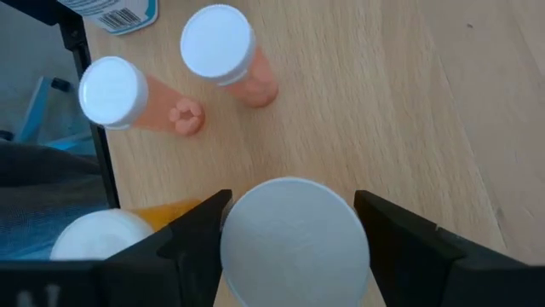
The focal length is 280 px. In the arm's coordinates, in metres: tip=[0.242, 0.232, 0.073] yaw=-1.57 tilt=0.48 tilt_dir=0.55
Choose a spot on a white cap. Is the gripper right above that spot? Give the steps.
White cap: at (293, 243)
Where the gripper would land: (297, 199)
Error right in the image ≈ 0.004 m
Error up in the image ≈ -0.010 m
Image right, in the arm's axes = (cos(yaw), sin(yaw)) = (cos(-1.57), sin(-1.57)) = (0.001, -1.000)
Image up, in the arm's axes = (-sin(yaw), cos(yaw)) = (1.000, 0.001)
Move = error right × image right + error up × image up = 0.004 × (0.001, -1.000) + (-0.010) × (1.000, 0.001) = (-0.010, -0.004) m
Goal = tip + move = (0.242, 0.232) + (-0.010, -0.004) = (0.232, 0.228) m
Length of the move = √((-0.010)² + (-0.004)²) = 0.011 m
Lined up (within 0.02 m)? 0.011 < 0.02, so yes
